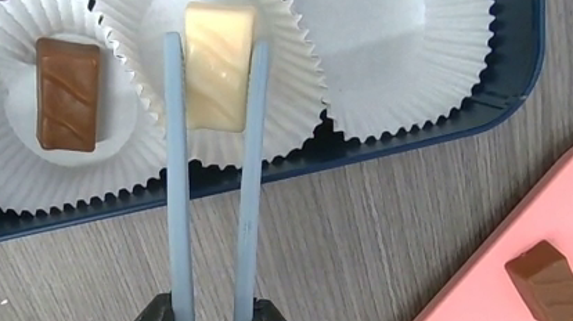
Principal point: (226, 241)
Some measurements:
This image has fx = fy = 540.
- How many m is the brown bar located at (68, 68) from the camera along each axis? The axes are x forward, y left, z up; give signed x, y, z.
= (0.174, 0.051, 0.056)
